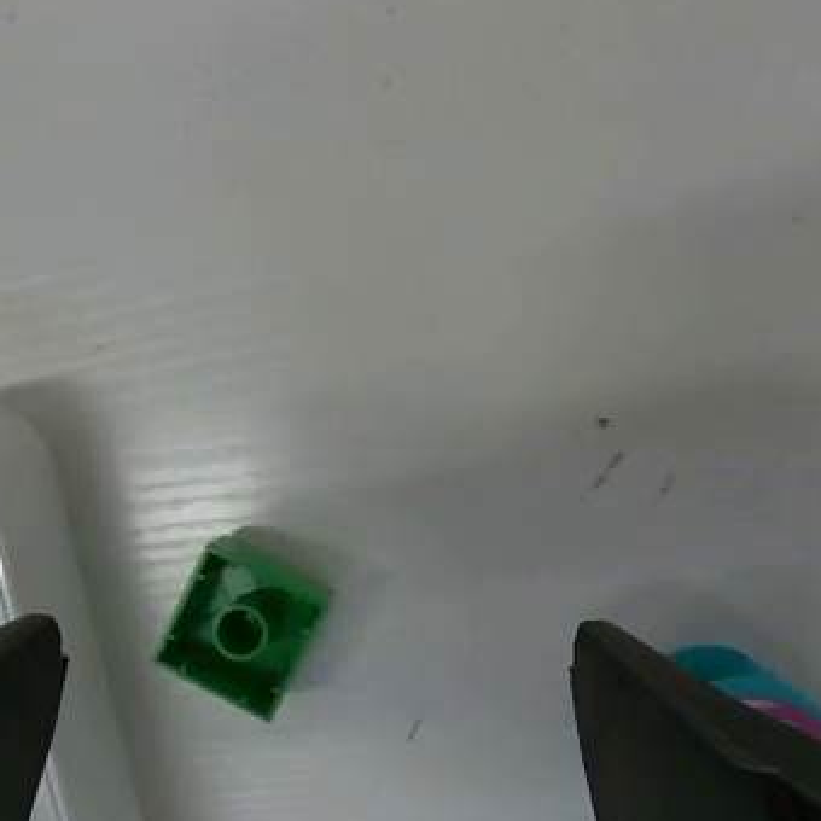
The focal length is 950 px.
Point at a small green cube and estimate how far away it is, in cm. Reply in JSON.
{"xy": [249, 612], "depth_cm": 23.1}
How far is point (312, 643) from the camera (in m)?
0.241
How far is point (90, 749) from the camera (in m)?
0.227
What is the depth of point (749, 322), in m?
0.224
